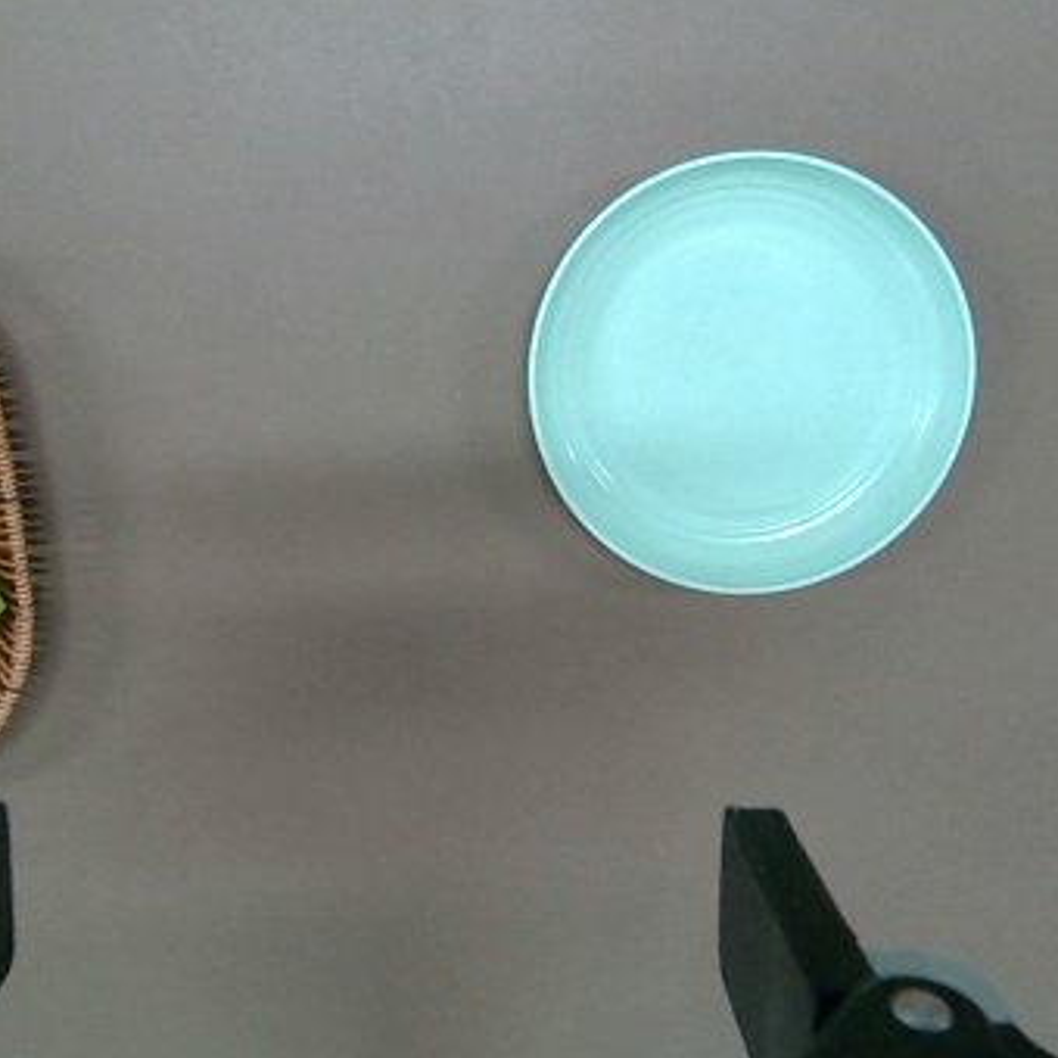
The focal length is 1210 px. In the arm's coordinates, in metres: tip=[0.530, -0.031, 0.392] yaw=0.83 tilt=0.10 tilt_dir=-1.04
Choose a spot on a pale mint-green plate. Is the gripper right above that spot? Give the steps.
Pale mint-green plate: at (751, 334)
Where the gripper would land: (447, 358)
Error right in the image ≈ 0.138 m
Error up in the image ≈ 0.009 m
Image right, in the arm's axes = (cos(yaw), sin(yaw)) = (cos(0.83), sin(0.83)) = (0.675, 0.738)
Image up, in the arm's axes = (-sin(yaw), cos(yaw)) = (-0.738, 0.675)
Move = error right * image right + error up * image up = 0.138 * (0.675, 0.738) + 0.009 * (-0.738, 0.675) = (0.087, 0.108) m
Goal = tip + move = (0.530, -0.031) + (0.087, 0.108) = (0.617, 0.077) m
Distance to move = sqrt(0.087^2 + 0.108^2) = 0.139 m
Lined up (within 0.02 m)? 0.139 >= 0.02, so no
